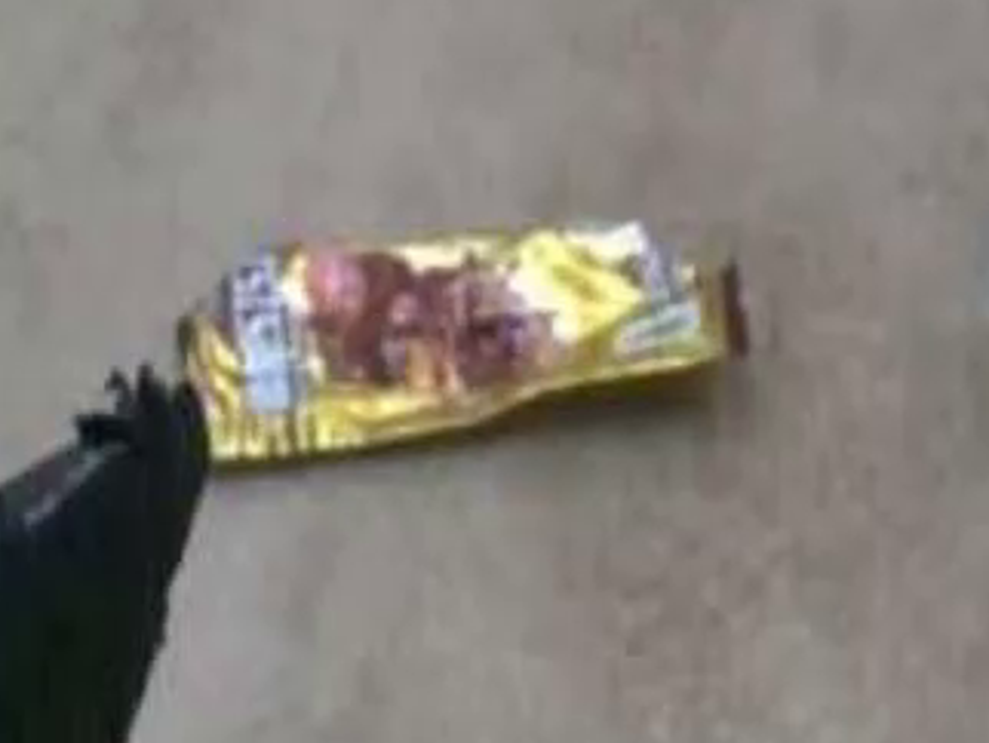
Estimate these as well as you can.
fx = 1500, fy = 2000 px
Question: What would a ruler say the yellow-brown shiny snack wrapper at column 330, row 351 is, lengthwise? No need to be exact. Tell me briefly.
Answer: Around 20 centimetres, longest side.

